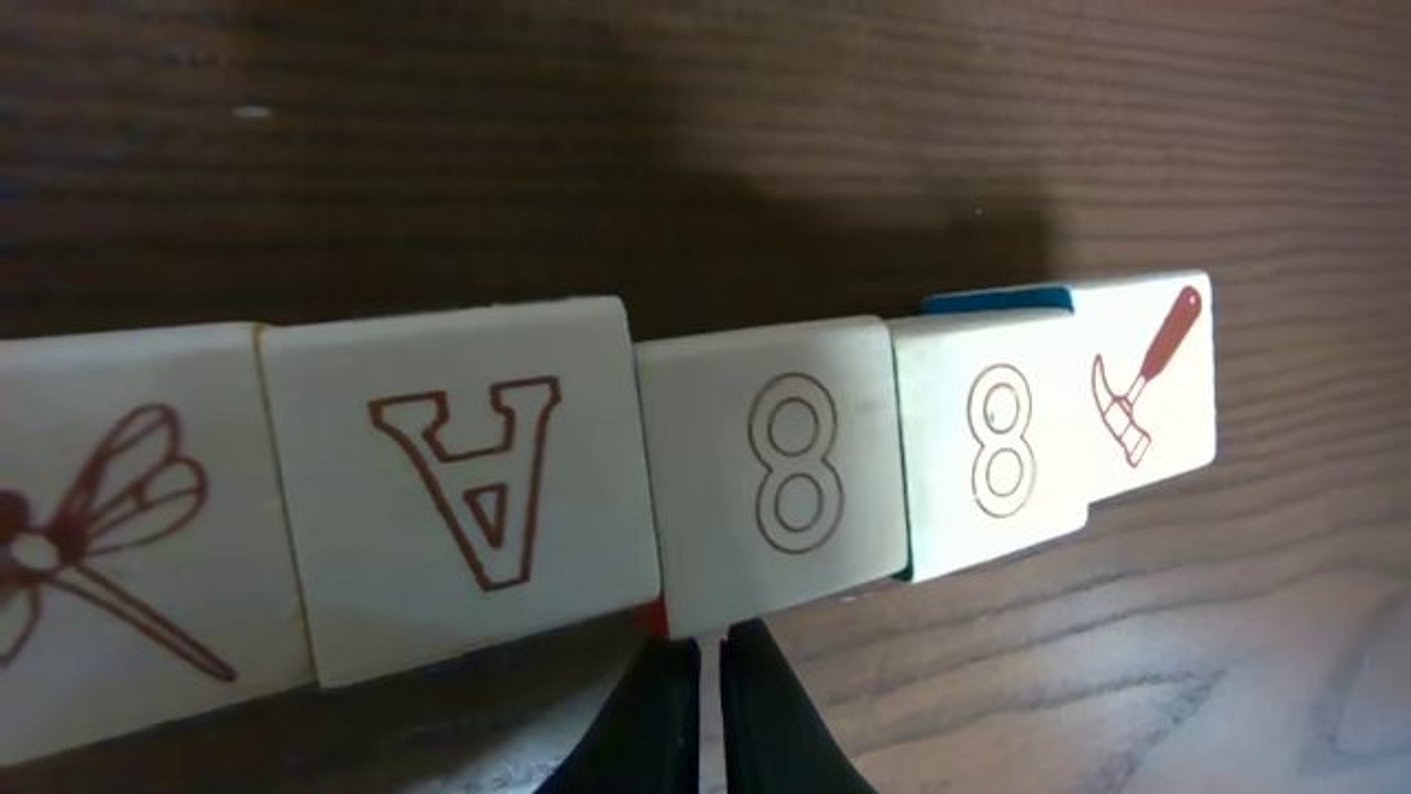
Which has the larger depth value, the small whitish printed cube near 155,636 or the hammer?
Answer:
The hammer
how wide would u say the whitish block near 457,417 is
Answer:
~2.9 cm
